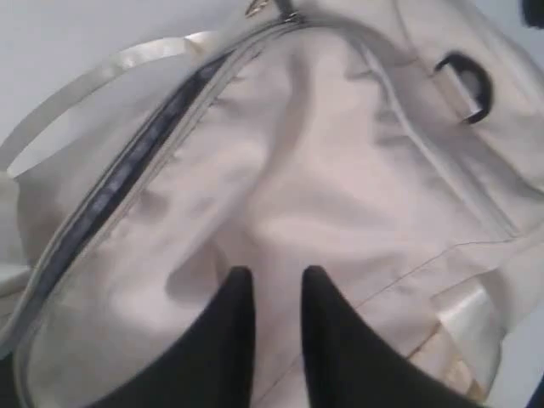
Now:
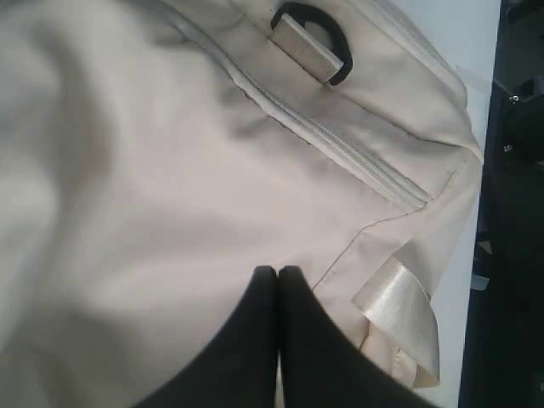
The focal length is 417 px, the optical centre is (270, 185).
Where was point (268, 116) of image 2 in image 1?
[406, 136]
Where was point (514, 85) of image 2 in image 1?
out of view
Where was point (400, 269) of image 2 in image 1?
[478, 289]
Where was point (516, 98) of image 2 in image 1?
out of view
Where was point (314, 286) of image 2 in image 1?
[402, 276]
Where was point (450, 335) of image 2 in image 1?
[523, 382]
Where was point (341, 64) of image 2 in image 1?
[478, 109]
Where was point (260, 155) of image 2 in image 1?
[388, 161]
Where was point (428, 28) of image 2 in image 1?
out of view
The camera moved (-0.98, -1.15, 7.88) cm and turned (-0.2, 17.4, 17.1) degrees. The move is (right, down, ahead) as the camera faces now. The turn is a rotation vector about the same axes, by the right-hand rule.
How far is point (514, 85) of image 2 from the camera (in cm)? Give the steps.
Match in image 1: out of view, so can't triangulate
Depth: about 57.1 cm
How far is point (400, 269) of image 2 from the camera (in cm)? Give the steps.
Match in image 1: (478, 289)
Lens distortion: small
Corrected for the turn = (478, 289) rotated by (0.2, -17.4, -17.1) degrees = (357, 236)
Parallax in x = 357 - 400 = -43 px
Pixels from centre = 357 - 270 = 87 px
Depth = (focal length * move right - pixels from centre * move ahead) / parallax = (417 * (-0.98) - 87 * 7.88) / (-43) = (-408.66 - 685.56) / (-43) = -1094.22 / (-43) = 25.4 cm
